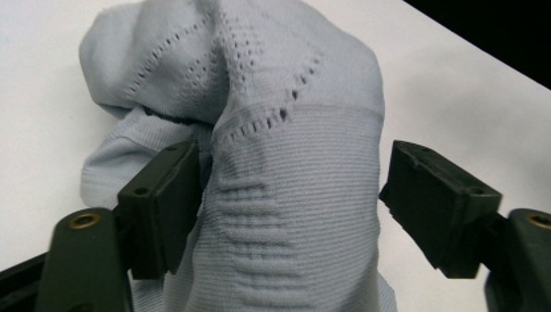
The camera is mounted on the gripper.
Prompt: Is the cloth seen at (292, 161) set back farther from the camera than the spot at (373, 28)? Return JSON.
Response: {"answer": false}

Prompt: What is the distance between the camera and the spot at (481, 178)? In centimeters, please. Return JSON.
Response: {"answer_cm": 22.5}

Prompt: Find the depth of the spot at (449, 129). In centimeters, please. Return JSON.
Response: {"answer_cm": 25.5}

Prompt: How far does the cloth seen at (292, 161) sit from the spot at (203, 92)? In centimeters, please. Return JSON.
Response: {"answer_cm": 3.9}

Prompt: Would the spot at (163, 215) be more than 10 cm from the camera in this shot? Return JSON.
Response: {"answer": false}

